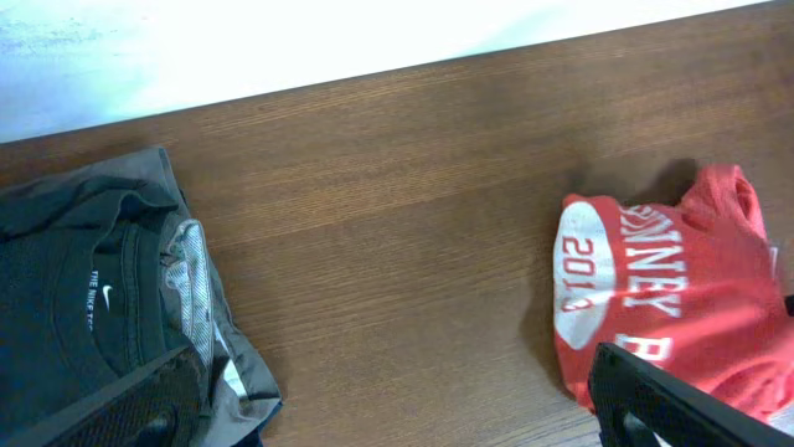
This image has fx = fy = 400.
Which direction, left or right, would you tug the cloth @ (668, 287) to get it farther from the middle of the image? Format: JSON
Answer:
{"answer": "right"}
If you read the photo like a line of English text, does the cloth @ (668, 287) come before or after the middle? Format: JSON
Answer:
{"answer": "after"}
